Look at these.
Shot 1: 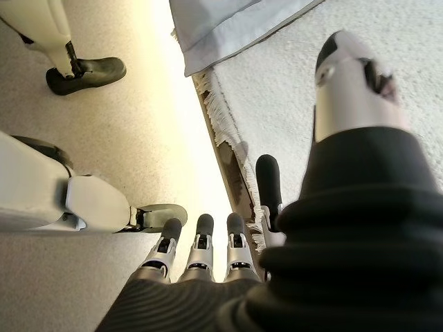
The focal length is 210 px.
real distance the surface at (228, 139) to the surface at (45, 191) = 9 inches.
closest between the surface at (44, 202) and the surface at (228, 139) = The surface at (44, 202).
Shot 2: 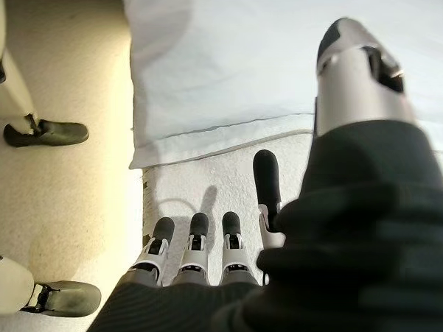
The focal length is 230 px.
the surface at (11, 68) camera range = 16 inches.
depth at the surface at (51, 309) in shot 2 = 17 inches.
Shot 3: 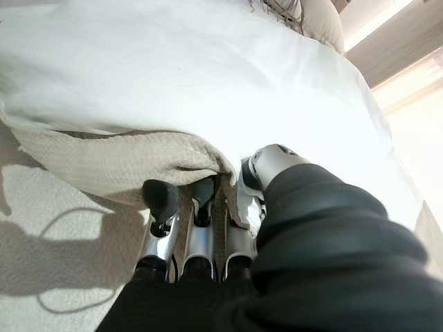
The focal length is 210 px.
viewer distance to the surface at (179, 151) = 5 inches.
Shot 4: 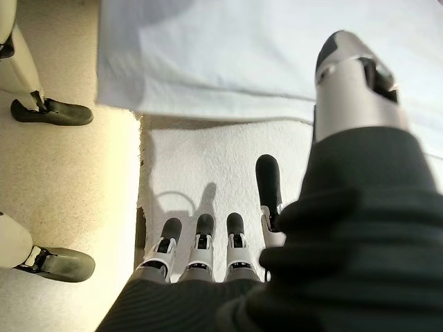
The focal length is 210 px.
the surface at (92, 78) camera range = 26 inches.
